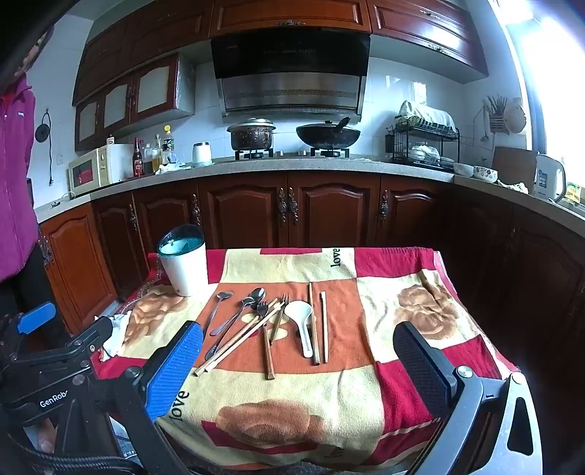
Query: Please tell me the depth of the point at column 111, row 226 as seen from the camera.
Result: 0.987 metres
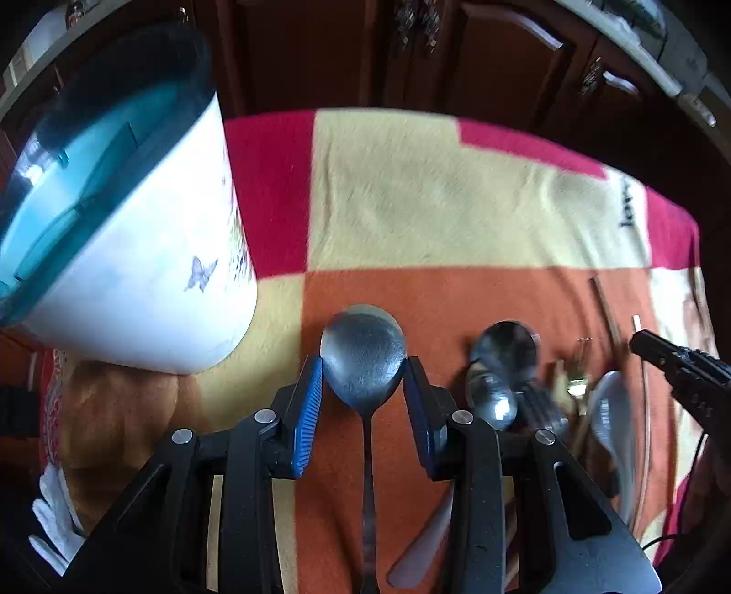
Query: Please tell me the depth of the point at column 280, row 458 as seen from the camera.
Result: 0.064 metres
